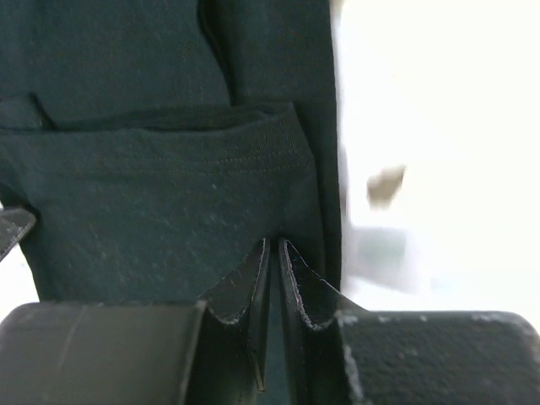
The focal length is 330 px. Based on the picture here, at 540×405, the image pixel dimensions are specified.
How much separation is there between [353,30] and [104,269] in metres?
0.217

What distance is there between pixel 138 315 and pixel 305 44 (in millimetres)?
106

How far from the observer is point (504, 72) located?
0.311 feet

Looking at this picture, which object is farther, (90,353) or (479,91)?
(479,91)

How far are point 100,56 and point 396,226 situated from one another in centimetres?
15.8

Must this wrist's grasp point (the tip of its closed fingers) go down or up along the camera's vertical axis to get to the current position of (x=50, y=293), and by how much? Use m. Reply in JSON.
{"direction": "down", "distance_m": 0.053}

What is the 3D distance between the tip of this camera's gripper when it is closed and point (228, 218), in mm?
26

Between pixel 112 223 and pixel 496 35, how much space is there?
20.5 cm

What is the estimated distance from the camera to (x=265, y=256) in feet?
0.420

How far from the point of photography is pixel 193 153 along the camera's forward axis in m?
0.149

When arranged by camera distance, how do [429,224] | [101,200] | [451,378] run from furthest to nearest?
1. [101,200]
2. [429,224]
3. [451,378]

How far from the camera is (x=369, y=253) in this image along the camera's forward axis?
0.137m

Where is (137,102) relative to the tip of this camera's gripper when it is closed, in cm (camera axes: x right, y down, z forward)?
(-6.5, -6.8, 0.9)

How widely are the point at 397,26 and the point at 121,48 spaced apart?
12.1 cm

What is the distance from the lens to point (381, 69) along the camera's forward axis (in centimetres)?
10.9

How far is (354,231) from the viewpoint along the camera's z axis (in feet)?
0.447

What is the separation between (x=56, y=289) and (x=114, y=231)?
0.376ft

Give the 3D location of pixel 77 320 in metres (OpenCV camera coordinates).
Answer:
(-0.020, 0.011, 0.033)

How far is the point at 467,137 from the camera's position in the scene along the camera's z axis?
0.346 feet

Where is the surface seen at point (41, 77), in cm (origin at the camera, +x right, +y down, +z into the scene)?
(-13.2, -7.4, 18.5)

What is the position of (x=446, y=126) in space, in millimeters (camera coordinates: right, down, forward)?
(55, -26, 107)

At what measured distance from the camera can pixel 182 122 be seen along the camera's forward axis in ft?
0.482

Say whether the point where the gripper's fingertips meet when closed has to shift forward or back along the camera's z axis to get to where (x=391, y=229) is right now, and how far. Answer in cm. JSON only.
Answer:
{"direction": "back", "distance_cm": 2.0}

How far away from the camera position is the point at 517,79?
0.309ft

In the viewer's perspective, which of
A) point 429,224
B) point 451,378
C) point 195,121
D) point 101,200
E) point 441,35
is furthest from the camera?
point 101,200

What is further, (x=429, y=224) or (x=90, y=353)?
(x=429, y=224)

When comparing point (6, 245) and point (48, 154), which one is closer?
point (48, 154)
